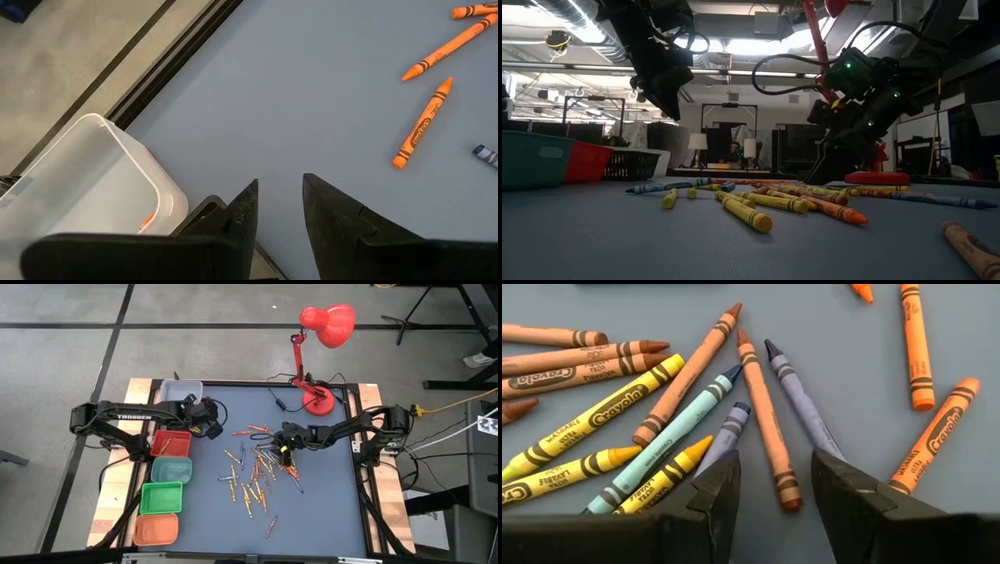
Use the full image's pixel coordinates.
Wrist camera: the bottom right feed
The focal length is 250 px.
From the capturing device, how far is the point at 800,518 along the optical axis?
0.102 m

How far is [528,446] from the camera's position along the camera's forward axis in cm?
11.0

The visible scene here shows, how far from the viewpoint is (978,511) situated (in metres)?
0.104

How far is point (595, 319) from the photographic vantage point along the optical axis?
0.449ft

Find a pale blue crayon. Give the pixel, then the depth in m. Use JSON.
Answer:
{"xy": [670, 443], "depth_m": 0.108}

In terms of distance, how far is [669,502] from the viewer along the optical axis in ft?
0.210

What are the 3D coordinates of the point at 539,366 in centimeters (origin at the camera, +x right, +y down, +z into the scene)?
(-10.1, -2.7, 12.0)

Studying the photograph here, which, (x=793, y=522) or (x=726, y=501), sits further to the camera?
(x=793, y=522)

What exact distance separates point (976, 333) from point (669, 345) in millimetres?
167

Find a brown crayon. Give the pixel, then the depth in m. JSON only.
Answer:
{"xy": [767, 420], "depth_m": 0.111}

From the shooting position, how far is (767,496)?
10.5 cm

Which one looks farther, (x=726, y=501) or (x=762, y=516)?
(x=762, y=516)

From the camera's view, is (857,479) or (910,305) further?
(910,305)

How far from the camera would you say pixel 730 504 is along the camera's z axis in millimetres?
87

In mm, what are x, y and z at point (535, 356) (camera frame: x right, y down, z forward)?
(-103, -32, 120)

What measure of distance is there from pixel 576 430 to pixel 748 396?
0.077 metres

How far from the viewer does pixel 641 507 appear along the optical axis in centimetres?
9.8

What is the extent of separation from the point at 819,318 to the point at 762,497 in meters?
0.102

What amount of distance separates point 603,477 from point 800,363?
0.105m
